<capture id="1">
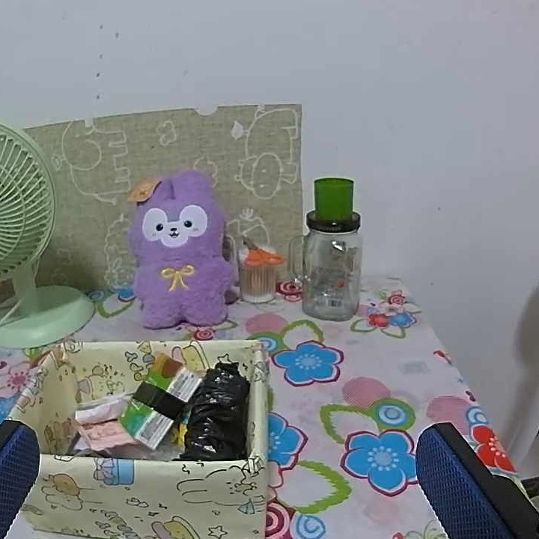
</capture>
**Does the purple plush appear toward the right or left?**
Left

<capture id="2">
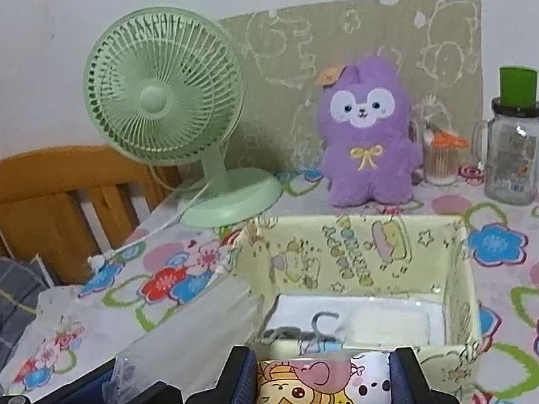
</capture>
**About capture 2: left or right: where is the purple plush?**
Right

